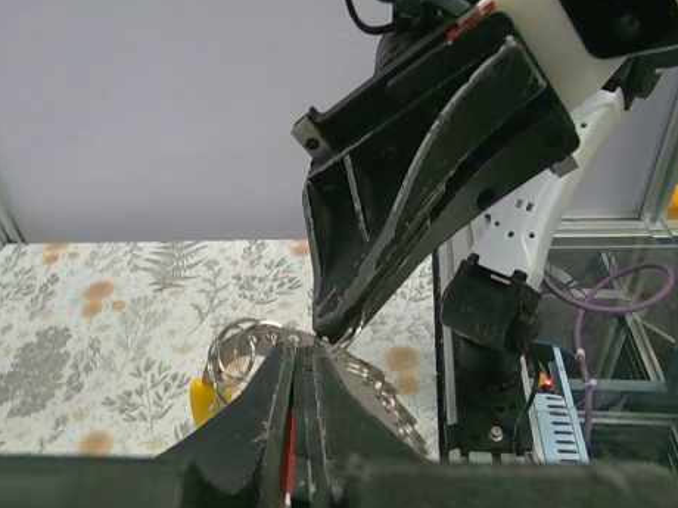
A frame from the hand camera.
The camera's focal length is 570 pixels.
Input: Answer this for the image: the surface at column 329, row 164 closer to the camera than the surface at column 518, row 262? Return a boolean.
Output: True
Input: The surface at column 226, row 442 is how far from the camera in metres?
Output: It's roughly 0.080m from the lens.
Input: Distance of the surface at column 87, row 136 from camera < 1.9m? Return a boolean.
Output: True
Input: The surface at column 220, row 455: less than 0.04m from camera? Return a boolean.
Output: False
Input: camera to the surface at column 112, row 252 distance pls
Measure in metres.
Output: Depth: 0.888m.
